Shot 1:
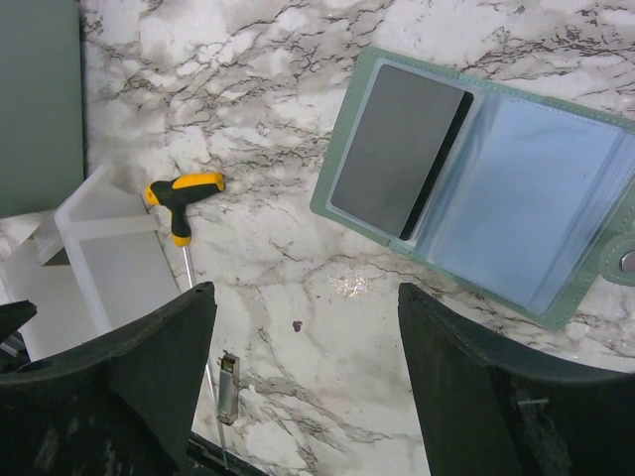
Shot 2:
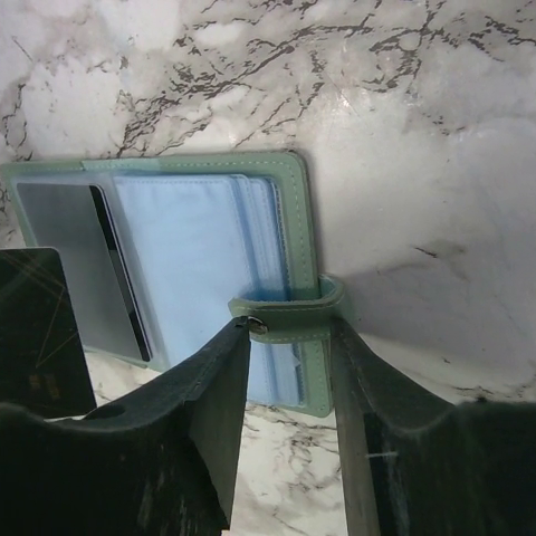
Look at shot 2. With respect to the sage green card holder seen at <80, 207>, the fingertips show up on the right side of the frame.
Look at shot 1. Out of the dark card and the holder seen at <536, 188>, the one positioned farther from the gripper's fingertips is the holder.
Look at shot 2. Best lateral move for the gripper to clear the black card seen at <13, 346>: right.
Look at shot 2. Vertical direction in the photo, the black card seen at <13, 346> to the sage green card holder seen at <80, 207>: up.
